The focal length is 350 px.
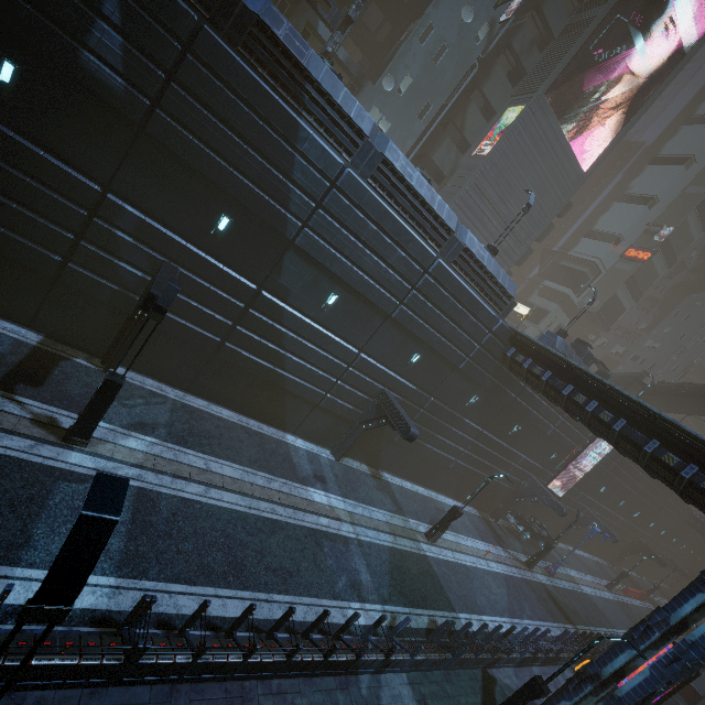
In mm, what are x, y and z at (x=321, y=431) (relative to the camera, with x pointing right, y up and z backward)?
(-1769, -4437, -19859)

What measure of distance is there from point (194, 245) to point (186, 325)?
3.26 m

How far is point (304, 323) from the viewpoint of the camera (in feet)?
53.2

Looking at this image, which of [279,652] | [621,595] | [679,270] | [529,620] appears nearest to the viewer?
[279,652]

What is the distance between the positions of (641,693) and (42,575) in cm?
1746

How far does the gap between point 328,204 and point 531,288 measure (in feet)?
158

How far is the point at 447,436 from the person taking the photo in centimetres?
2334

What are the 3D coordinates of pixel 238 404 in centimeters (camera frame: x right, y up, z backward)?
(-561, -257, -1734)

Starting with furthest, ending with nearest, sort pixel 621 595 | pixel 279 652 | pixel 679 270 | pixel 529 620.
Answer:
pixel 679 270 → pixel 621 595 → pixel 529 620 → pixel 279 652

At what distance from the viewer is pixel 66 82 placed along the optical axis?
34.0ft

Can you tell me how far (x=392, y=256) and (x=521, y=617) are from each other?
2068 cm

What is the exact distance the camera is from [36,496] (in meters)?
8.67

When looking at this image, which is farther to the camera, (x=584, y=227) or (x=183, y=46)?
(x=584, y=227)

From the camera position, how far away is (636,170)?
161 feet

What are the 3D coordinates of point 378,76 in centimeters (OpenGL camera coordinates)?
(179, 1913, -2444)

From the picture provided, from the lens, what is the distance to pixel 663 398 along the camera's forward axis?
115ft

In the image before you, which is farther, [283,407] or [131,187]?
[283,407]

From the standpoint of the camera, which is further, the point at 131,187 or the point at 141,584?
the point at 131,187

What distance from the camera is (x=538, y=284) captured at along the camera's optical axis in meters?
52.5

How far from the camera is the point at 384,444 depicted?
868 inches

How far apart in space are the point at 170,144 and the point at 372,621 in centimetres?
1765

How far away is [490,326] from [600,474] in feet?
79.2

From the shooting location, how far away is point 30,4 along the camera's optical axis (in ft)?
31.1
